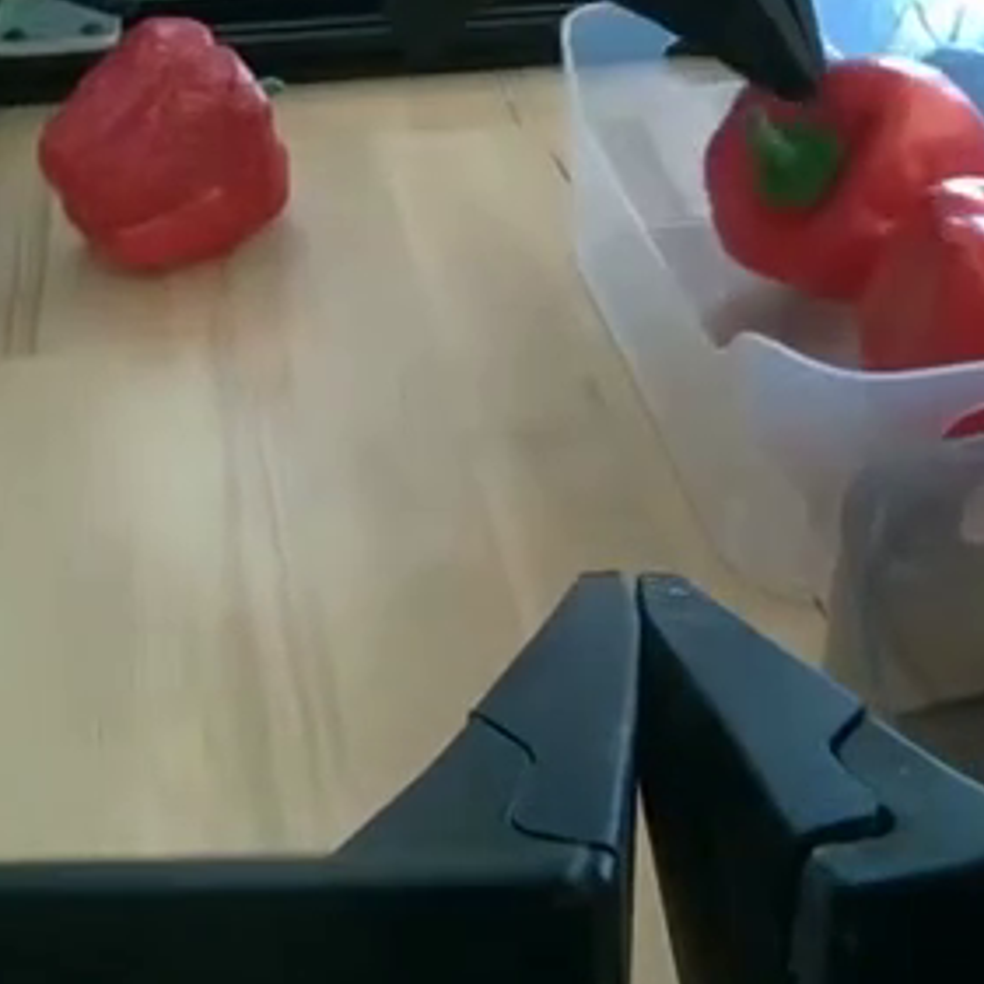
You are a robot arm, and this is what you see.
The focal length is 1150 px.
the red bell pepper located at (x=159, y=145) width (real)	7.3 centimeters
